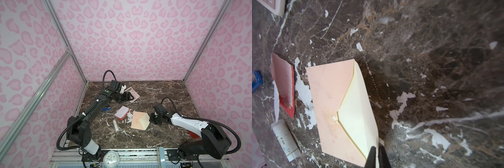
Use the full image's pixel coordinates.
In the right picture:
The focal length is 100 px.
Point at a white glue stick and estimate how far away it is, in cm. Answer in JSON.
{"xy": [284, 140], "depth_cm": 24.6}
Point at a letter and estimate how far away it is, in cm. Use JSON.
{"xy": [284, 83], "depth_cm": 22.6}
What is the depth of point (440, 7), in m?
0.08
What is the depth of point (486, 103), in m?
0.08
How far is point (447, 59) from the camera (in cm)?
8.9
